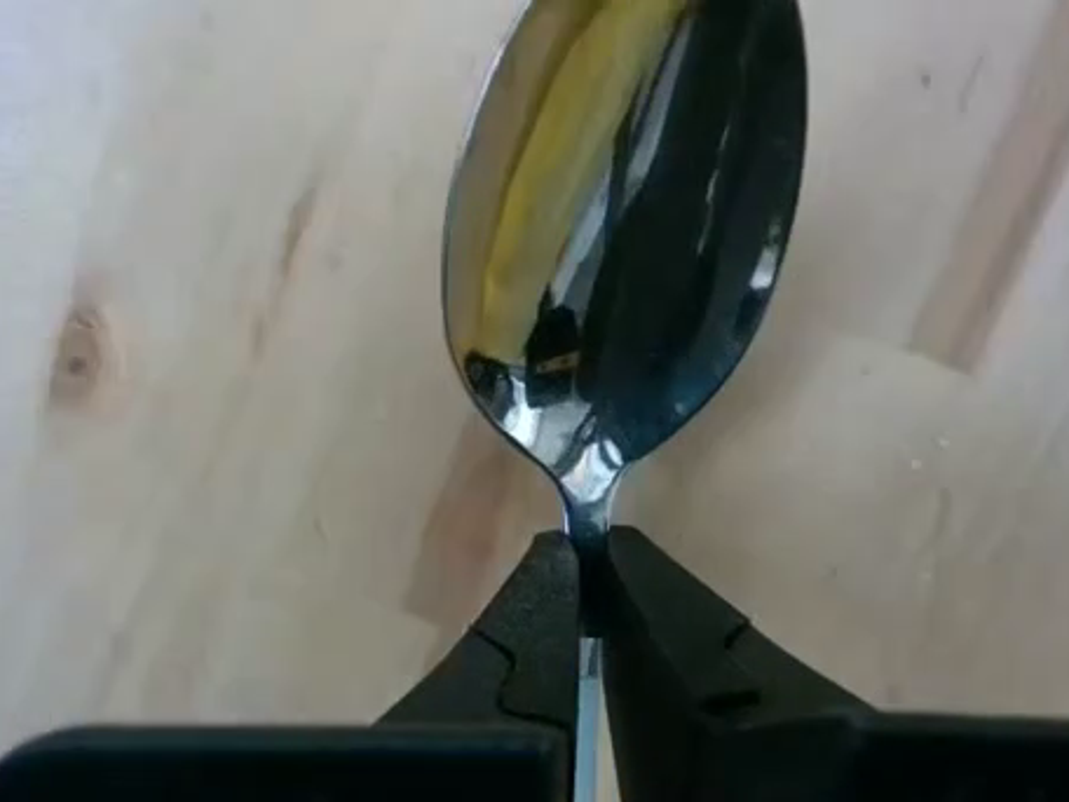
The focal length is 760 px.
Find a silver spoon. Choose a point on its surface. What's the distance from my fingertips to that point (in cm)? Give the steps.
Where the fingertips would meet: at (576, 562), depth ≈ 11.0 cm
Silver spoon: at (627, 184), depth ≈ 9.1 cm
Ahead = object depth - fingertip depth = 9.1 - 11.0 = -1.9 cm
Right of the fingertips ≈ 0.4 cm
Down from the fingertips ≈ -4.8 cm
Total distance = √(ahead² + right² + down²) = √((-1.9)² + 0.4² + (-4.8)²) = 5.2 cm
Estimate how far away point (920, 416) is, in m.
0.111
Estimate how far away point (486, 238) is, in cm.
9.4
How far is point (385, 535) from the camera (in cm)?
12.0
